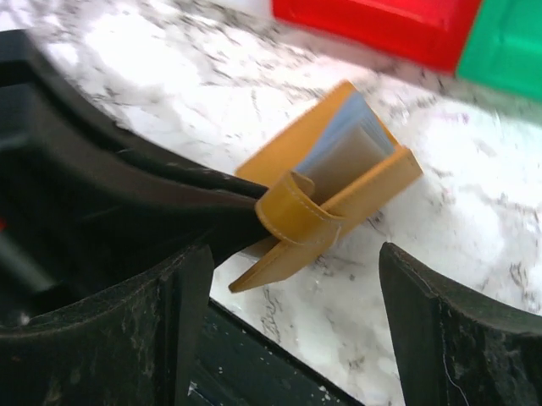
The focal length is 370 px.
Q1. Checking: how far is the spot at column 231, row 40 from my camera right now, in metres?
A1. About 0.286 metres.

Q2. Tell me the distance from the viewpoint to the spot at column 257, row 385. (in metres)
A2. About 0.268 metres.

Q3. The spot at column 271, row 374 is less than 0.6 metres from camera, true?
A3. Yes.

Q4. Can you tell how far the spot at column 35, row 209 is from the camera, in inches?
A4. About 3.9 inches.

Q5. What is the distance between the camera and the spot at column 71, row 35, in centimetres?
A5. About 35.4 centimetres.

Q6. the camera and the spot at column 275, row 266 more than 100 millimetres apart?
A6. Yes.

